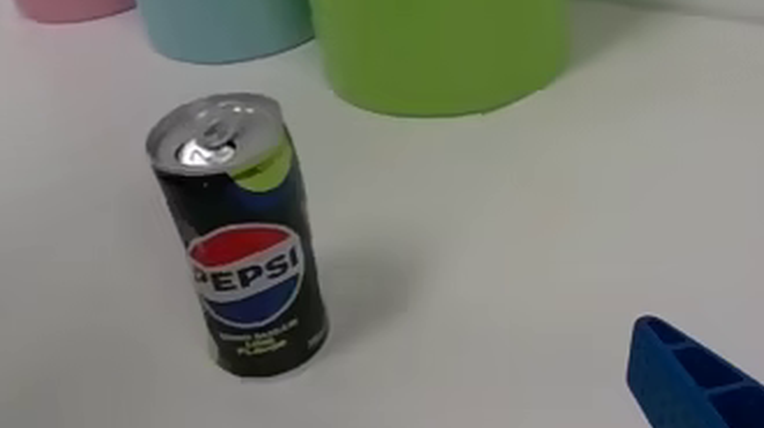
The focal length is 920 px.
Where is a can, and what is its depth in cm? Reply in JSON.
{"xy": [232, 186], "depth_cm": 31.5}
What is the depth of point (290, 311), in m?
0.346
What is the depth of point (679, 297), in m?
0.358
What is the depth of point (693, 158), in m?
0.432
